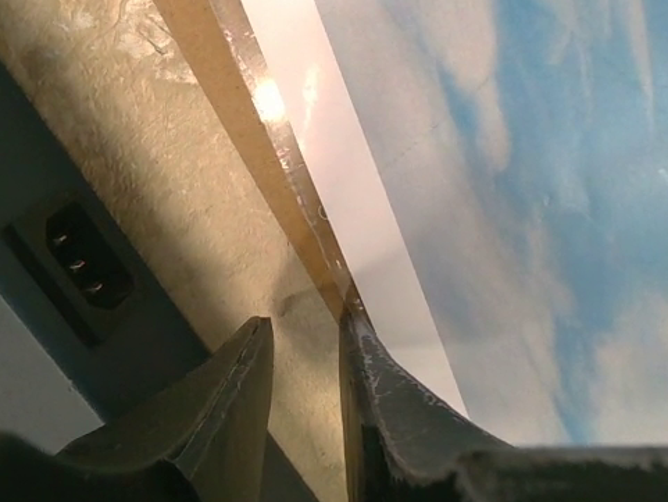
Question: Camera-to-pixel (x=538, y=27) range? Roughly is fine. Answer in a sentence.
Answer: In this image, the depth of pixel (x=538, y=27) is roughly 11 centimeters.

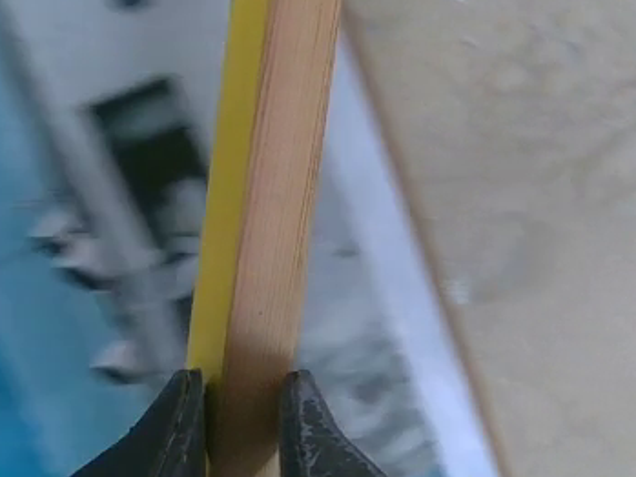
Question: Camera-to-pixel (x=483, y=228) range? Roughly is fine. Answer in a sentence.
Answer: In this image, the depth of pixel (x=483, y=228) is roughly 23 centimeters.

